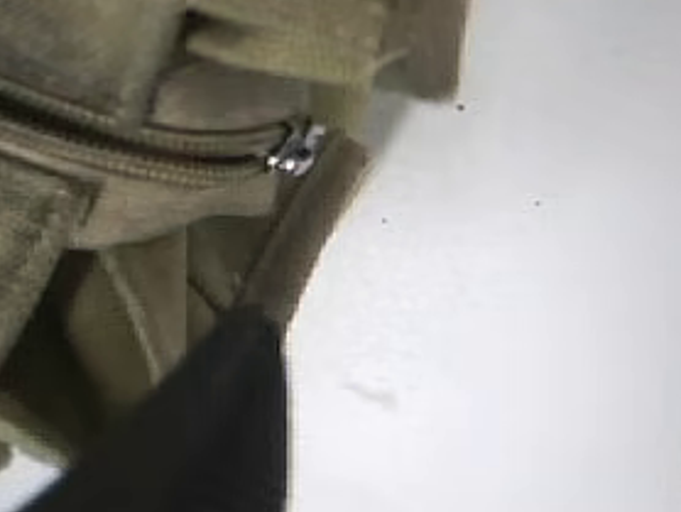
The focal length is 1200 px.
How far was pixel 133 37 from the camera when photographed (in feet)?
0.580

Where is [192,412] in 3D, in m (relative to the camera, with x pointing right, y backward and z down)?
(-0.011, -0.099, 0.012)

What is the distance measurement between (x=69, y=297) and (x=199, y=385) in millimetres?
106

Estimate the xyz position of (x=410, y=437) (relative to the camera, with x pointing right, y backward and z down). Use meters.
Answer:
(0.021, -0.364, 0.054)

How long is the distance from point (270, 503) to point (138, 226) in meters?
0.083

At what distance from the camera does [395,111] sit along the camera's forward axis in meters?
0.336

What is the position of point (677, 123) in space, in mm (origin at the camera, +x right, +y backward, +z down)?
(93, -322, -36)

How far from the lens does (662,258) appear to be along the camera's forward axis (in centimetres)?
33.4

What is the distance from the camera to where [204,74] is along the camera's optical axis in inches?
7.52

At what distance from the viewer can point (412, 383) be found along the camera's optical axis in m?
0.359

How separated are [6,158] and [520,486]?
0.223 metres

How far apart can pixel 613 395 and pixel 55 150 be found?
0.214m

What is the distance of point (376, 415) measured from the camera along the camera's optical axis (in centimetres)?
36.4

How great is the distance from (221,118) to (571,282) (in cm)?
17.1

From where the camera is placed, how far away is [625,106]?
1.060 feet

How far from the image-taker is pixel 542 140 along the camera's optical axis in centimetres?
33.1

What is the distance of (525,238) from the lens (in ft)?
1.115
